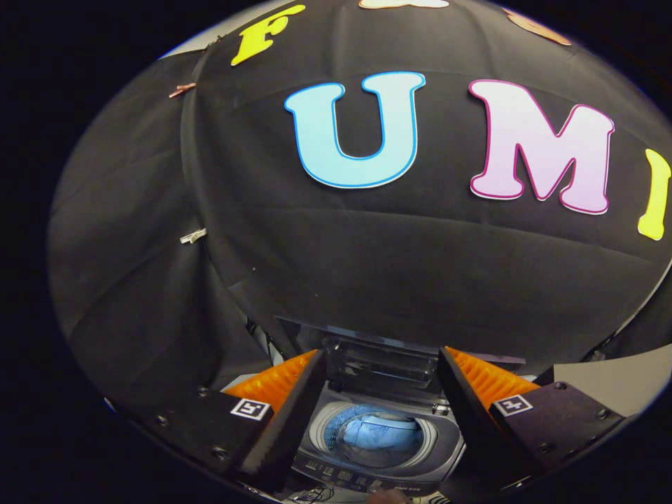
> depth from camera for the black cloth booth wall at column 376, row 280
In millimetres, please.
630 millimetres
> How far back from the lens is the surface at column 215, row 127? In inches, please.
22.0 inches
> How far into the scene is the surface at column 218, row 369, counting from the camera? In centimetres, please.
106.6 centimetres
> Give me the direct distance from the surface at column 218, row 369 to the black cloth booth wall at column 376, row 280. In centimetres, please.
117.8 centimetres
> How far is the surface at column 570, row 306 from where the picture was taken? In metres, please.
0.369 metres
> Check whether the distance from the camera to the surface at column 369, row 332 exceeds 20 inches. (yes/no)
yes
